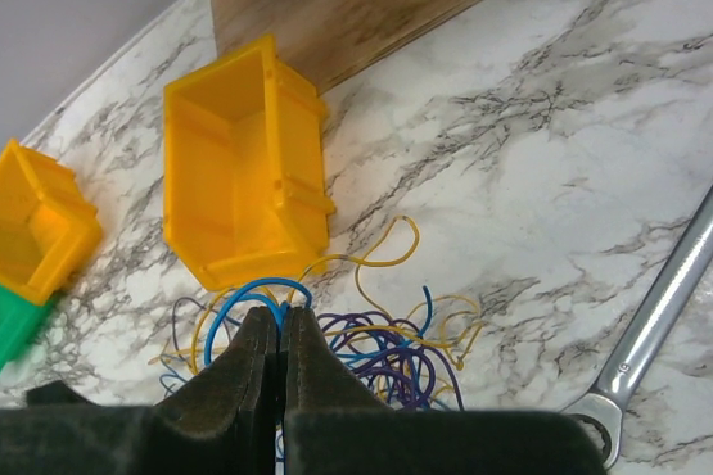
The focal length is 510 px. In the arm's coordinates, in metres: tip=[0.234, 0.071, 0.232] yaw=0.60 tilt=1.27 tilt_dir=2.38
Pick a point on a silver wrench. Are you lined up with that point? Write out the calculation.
Silver wrench: at (600, 408)
Spot straight below the gripper: (489, 376)
Error right in the picture ~ 0.060 m
Error up in the picture ~ -0.022 m
Picture right, in the arm's axes = (cos(yaw), sin(yaw)) = (cos(0.60), sin(0.60)) = (0.825, 0.565)
Picture up, in the arm's axes = (-sin(yaw), cos(yaw)) = (-0.565, 0.825)
Move = error right * picture right + error up * picture up = 0.060 * (0.825, 0.565) + (-0.022) * (-0.565, 0.825) = (0.062, 0.016) m
Goal = tip + move = (0.234, 0.071) + (0.062, 0.016) = (0.296, 0.087) m
Length of the move = sqrt(0.062**2 + 0.016**2) = 0.064 m
Lined up (within 0.02 m)? 0.064 >= 0.02, so no
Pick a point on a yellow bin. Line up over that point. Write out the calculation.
Yellow bin: at (248, 207)
Spot straight below the gripper: (489, 376)
Error right in the picture ~ -0.193 m
Error up in the picture ~ 0.166 m
Picture right, in the arm's axes = (cos(yaw), sin(yaw)) = (cos(0.60), sin(0.60)) = (0.825, 0.565)
Picture up, in the arm's axes = (-sin(yaw), cos(yaw)) = (-0.565, 0.825)
Move = error right * picture right + error up * picture up = -0.193 * (0.825, 0.565) + 0.166 * (-0.565, 0.825) = (-0.253, 0.028) m
Goal = tip + move = (0.234, 0.071) + (-0.253, 0.028) = (-0.019, 0.099) m
Length of the move = sqrt((-0.253)**2 + 0.028**2) = 0.255 m
Already lined up (within 0.02 m)? 0.255 >= 0.02, so no
